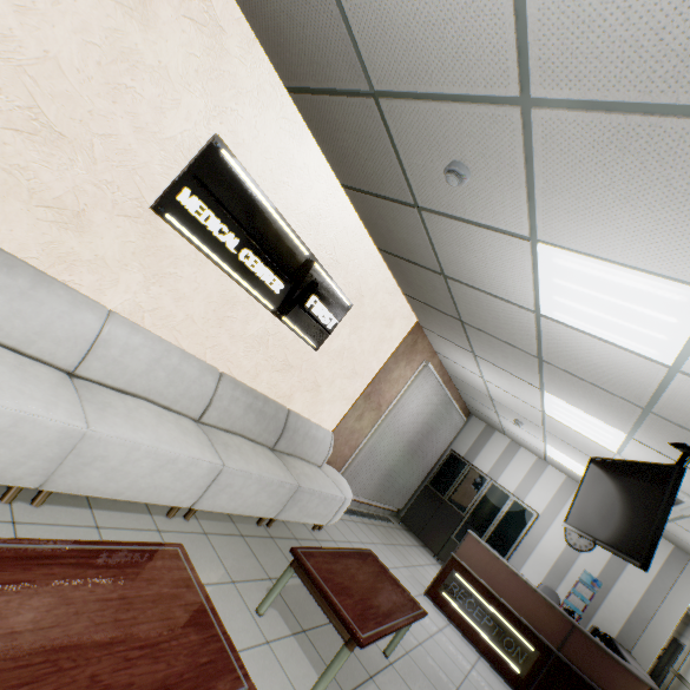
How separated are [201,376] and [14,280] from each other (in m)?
1.57

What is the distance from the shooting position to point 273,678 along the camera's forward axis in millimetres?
2423

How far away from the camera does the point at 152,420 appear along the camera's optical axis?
2798 millimetres

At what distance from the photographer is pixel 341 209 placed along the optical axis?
3.94 metres

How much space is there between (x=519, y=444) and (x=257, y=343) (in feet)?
25.1

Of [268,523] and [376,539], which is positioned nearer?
[268,523]

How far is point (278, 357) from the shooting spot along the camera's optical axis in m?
4.32

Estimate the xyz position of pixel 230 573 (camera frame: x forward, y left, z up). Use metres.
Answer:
(3.03, 0.92, -1.83)

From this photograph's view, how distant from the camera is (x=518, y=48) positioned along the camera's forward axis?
1608 mm

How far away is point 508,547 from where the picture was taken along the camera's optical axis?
8.11 meters

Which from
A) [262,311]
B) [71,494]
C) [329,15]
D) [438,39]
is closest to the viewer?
[438,39]

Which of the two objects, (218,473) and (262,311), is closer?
(218,473)

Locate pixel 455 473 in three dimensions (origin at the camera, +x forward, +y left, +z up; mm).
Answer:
(9159, -2629, -3065)

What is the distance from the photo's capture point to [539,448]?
26.7ft

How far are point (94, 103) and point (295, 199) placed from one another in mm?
1661

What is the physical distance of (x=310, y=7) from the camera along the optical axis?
2.10 metres

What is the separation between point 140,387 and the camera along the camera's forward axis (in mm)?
2976

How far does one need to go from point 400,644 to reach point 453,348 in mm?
3838

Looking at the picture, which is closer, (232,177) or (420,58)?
(420,58)

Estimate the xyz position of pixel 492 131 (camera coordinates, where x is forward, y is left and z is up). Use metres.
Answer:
(2.04, -0.79, 1.15)

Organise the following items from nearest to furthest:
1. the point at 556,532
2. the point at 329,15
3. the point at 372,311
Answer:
the point at 329,15, the point at 372,311, the point at 556,532

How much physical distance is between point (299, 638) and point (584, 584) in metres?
7.50

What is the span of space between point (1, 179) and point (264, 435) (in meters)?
3.16
